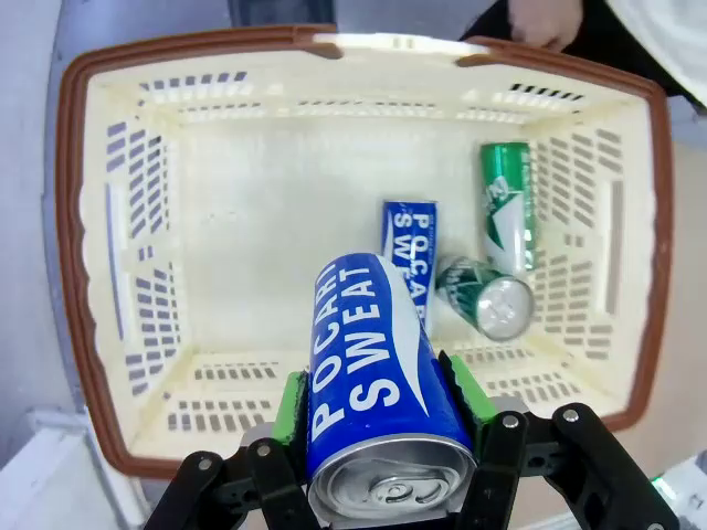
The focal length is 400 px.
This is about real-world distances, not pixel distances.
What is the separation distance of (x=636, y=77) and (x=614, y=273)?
15.0 centimetres

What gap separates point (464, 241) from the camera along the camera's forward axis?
1.339ft

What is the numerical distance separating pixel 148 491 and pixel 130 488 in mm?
106

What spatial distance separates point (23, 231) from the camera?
104.4 centimetres

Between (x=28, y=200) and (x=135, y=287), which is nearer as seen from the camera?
(x=135, y=287)

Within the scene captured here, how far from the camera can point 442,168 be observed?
1.288 ft

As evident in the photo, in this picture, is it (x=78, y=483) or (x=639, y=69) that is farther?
(x=78, y=483)

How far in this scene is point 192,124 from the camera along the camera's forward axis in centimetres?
35.8

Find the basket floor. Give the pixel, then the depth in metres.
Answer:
(298,210), 0.386 metres

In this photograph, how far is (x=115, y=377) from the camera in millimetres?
216

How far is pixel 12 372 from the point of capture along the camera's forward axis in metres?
1.124

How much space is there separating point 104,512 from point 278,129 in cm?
156.0

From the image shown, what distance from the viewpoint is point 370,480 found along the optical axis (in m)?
0.097

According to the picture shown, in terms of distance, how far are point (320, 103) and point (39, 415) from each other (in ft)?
5.423

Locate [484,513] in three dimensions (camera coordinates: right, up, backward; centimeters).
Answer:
(2.7, -5.0, -6.9)

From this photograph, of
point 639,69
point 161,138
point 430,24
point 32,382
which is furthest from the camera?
point 32,382

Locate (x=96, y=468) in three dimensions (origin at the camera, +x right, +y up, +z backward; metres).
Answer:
(-1.005, -0.765, -1.202)

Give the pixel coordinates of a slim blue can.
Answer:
[369, 370]

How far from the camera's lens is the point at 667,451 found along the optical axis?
0.527m
